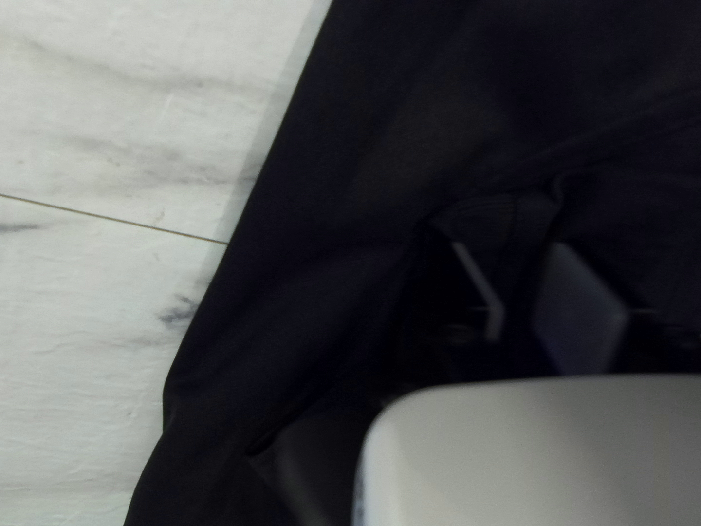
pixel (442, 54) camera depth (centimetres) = 14
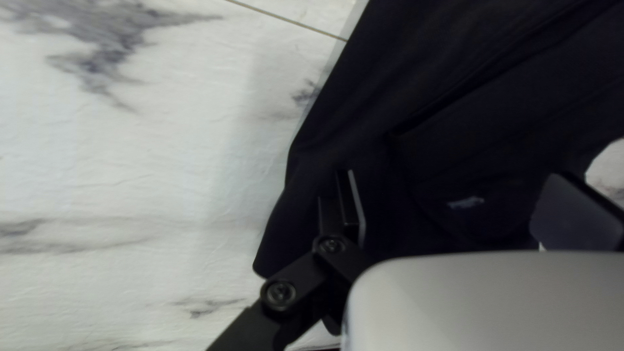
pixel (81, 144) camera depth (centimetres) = 15
